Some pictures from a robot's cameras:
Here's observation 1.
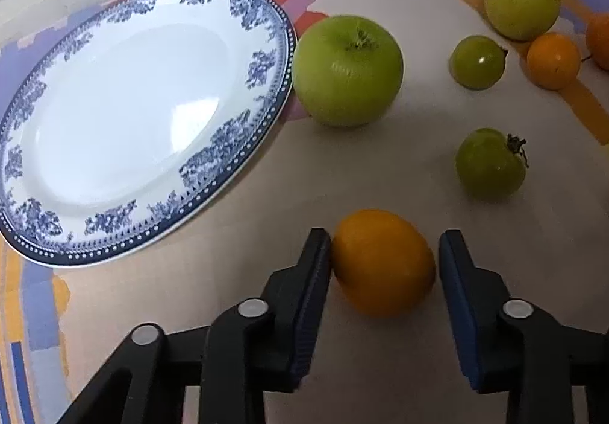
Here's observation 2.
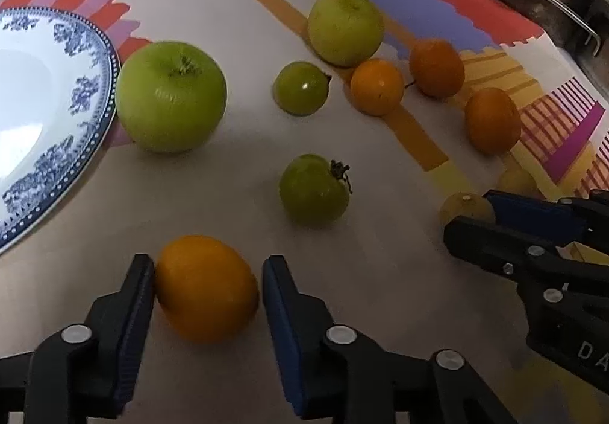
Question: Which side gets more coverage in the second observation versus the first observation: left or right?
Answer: right

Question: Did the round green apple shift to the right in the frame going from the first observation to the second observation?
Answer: no

